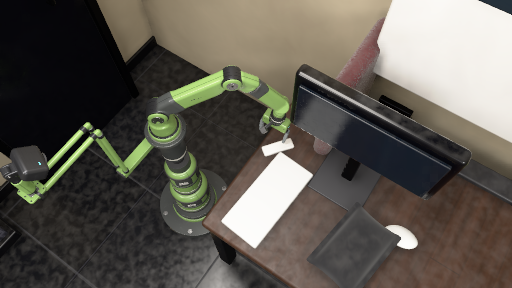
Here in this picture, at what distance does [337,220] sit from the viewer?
1722mm

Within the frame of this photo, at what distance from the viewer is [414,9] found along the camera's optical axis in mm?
1327

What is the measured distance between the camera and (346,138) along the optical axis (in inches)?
58.38

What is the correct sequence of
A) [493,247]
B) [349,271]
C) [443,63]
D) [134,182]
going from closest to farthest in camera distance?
1. [443,63]
2. [349,271]
3. [493,247]
4. [134,182]

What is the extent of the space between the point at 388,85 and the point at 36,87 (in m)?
1.720

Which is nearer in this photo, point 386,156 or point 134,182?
point 386,156

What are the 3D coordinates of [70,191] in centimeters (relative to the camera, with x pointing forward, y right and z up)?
(258.2, -113.7, -29.1)

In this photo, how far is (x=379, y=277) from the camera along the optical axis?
1621 mm

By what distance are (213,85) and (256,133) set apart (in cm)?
134.0

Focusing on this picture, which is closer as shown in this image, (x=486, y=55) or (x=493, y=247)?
(x=486, y=55)

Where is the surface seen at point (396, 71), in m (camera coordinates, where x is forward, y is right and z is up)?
(1.587, 0.530, 0.273)

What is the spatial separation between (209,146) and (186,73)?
0.605 m

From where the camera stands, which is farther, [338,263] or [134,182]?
[134,182]

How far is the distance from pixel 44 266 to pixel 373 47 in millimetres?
2109

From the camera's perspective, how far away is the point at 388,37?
58.28 inches

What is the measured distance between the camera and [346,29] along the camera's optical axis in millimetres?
1833

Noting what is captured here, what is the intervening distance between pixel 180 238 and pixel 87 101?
97.8cm

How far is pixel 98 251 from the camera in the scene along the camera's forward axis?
2.417m

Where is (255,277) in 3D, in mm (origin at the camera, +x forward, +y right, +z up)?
(2347, -3, -744)

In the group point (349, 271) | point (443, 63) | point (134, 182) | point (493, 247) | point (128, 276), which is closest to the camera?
point (443, 63)

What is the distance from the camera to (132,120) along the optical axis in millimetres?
2802

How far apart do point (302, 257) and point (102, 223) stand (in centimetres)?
137.3

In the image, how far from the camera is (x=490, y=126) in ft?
4.994
